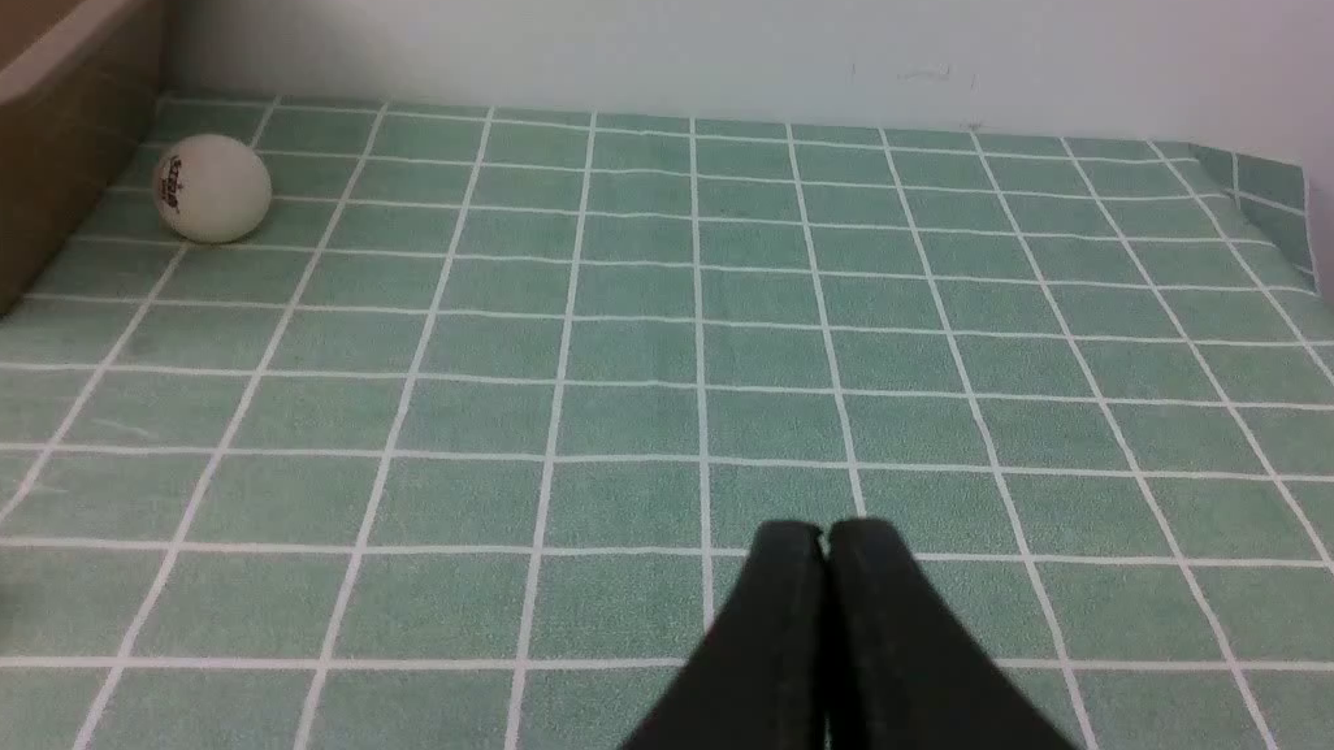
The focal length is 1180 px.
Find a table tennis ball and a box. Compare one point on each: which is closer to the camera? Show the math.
Table tennis ball: pixel (212, 190), depth ≈ 43.4 cm
Box: pixel (47, 86), depth ≈ 35.9 cm
Compare the depths: 35.9 < 43.4
Closer to the camera: box
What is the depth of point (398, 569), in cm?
32.6
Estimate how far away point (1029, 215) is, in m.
0.544
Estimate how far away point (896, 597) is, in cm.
9.7
